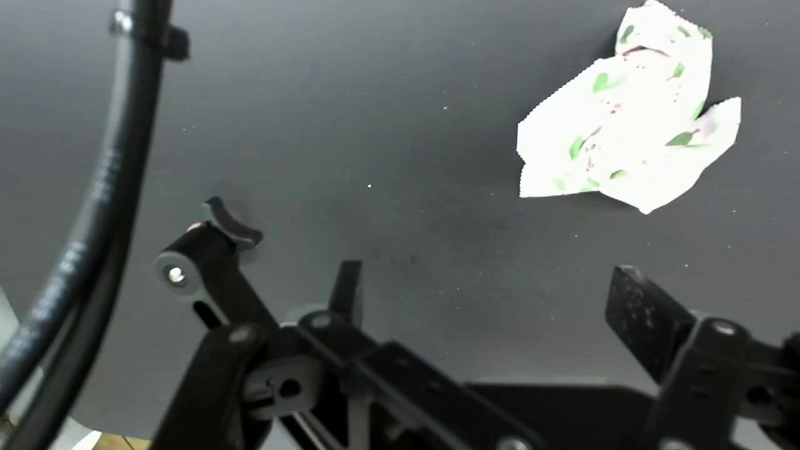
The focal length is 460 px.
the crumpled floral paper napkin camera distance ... 12 inches
